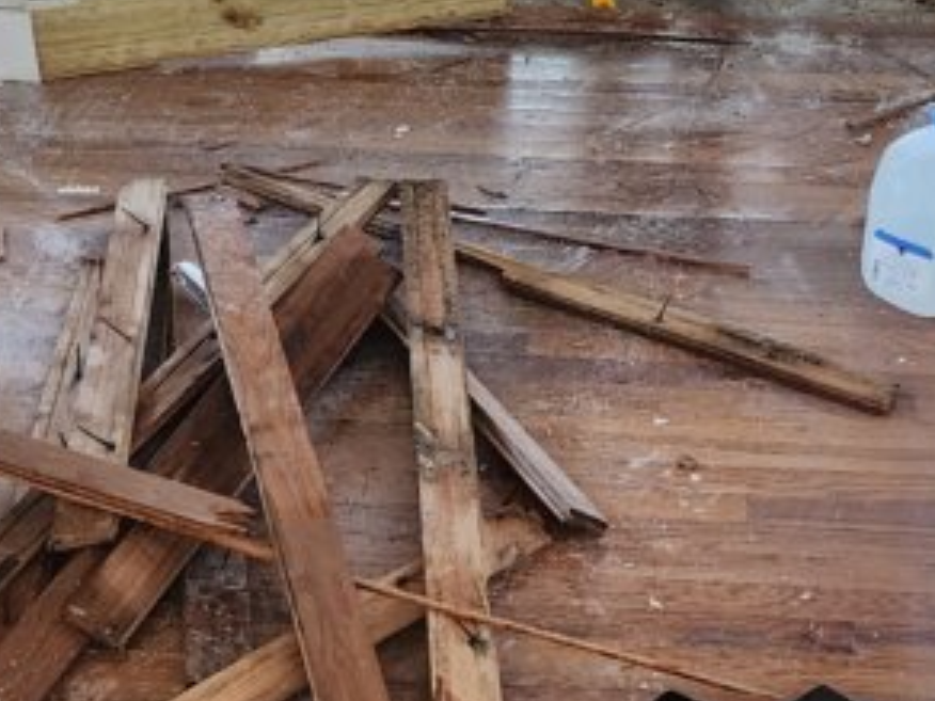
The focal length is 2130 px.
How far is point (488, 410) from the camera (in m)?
2.398
